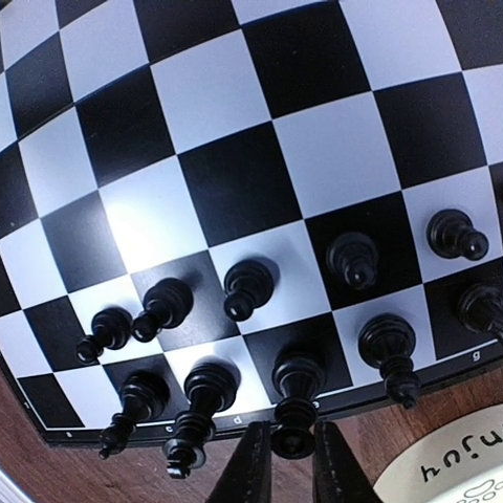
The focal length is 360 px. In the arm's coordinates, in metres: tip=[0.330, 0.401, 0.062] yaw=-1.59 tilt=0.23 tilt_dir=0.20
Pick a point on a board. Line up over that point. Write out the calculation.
Board: at (136, 144)
Where the gripper would land: (292, 439)
Error right in the image ≈ -0.051 m
Error up in the image ≈ 0.085 m
Image right, in the arm's axes = (cos(yaw), sin(yaw)) = (cos(-1.59), sin(-1.59)) = (-0.019, -1.000)
Image up, in the arm's axes = (-sin(yaw), cos(yaw)) = (1.000, -0.019)
Move = error right · image right + error up · image up = -0.051 · (-0.019, -1.000) + 0.085 · (1.000, -0.019) = (0.086, 0.049) m
Goal = tip + move = (0.330, 0.401) + (0.086, 0.049) = (0.416, 0.450) m
Distance to move = √(0.086² + 0.049²) = 0.099 m
Already lined up (within 0.02 m)? 0.099 ≥ 0.02, so no
